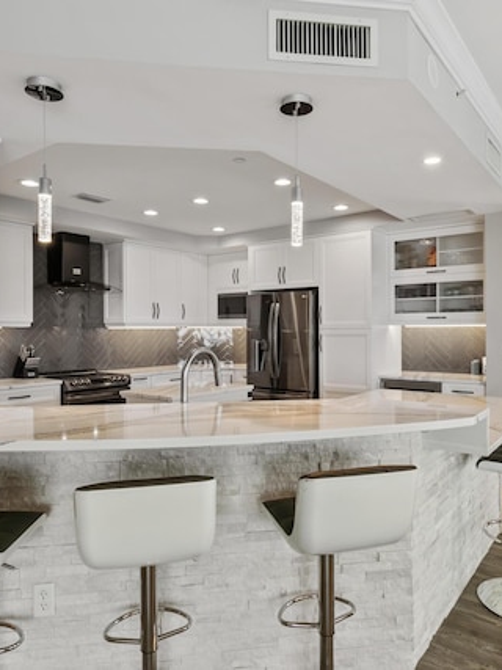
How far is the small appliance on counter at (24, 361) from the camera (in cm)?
466.8
